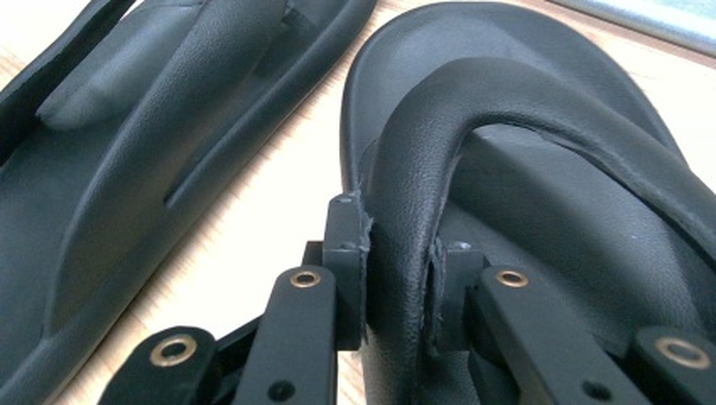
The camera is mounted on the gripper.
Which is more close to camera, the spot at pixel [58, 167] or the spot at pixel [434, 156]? The spot at pixel [434, 156].
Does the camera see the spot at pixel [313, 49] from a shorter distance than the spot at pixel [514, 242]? No.
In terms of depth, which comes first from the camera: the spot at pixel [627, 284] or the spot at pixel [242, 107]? The spot at pixel [627, 284].
